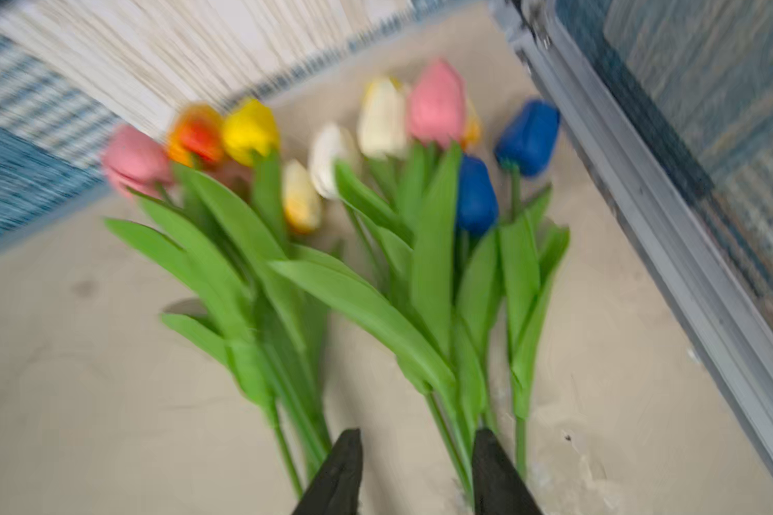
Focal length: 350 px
### If I want the jaws centered on the flower at [248, 127] vertically in the wrist view, how far up or down do I go? [centimeters] Digits only. Use signs: + is up.
5.6

### If I want the jaws centered on the cream-white tulip at [382, 134] vertically in the wrist view, how far up or down do I go? [centimeters] Digits only. Positive means up.
5.6

### Left or right of the gripper: the flower at [248, 127]?
left

### How far does the arm still need to advance before the fingertips are even with the flower at [248, 127]? [centimeters] Digits only.
17.1

### I'm aiming for the cream-white tulip at [382, 134]: left or right from here?
left

### How far ahead, along the approach direction, is the cream-white tulip at [382, 134] from the gripper fingers? [centimeters] Digits only.
14.6

